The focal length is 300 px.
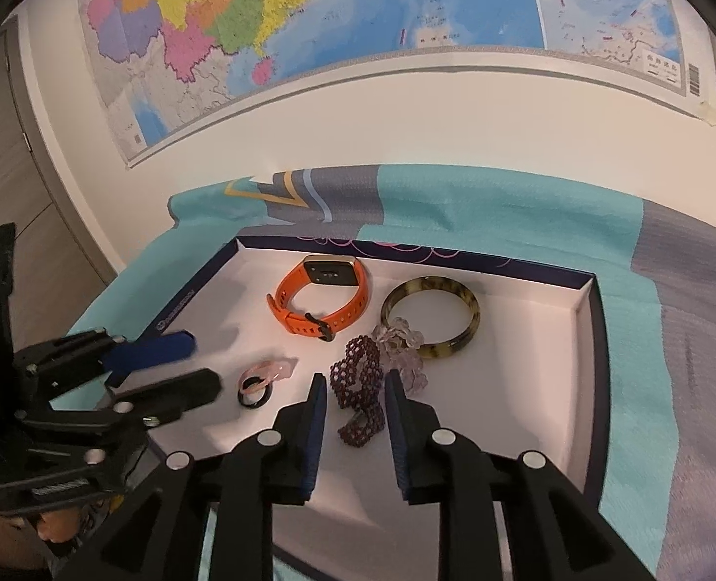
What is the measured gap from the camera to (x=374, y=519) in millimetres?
106

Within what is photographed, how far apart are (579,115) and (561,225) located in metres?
0.100

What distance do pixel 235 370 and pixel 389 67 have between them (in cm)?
27.8

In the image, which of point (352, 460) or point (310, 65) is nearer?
point (352, 460)

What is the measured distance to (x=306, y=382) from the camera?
0.170 metres

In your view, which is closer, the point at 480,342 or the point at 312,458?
the point at 312,458

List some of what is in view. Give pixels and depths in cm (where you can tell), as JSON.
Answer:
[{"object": "dark red beaded bracelet", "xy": [357, 366]}, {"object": "pink ring", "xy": [274, 373]}, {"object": "tortoiseshell bangle", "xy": [470, 312]}, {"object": "map", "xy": [303, 27]}, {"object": "orange watch", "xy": [323, 297], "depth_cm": 22.1}, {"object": "black ring", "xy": [259, 401]}]

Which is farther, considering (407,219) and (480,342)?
(407,219)

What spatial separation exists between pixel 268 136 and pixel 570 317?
359mm

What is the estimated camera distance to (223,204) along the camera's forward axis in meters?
0.409

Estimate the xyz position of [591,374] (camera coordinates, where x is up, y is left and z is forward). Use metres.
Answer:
(-0.041, -0.119, 0.115)

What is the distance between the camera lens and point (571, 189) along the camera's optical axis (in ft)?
0.649

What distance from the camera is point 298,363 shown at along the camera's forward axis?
18.2 cm

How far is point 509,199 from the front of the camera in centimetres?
22.8

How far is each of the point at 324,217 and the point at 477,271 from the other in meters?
0.213

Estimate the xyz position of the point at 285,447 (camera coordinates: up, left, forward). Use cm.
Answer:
(-4.3, 2.0, 7.2)

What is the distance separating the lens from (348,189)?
0.303 metres

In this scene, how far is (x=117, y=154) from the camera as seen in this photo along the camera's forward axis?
506mm
